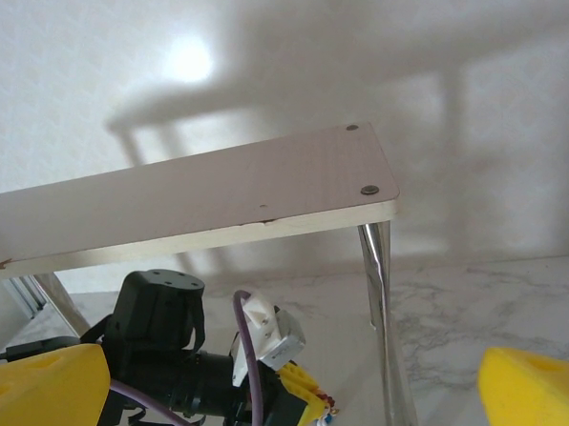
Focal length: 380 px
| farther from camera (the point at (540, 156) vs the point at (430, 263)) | the point at (430, 263) |
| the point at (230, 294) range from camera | 77.1cm |
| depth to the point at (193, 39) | 56.6cm |
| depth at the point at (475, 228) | 65.2cm |
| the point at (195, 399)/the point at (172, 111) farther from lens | the point at (172, 111) |
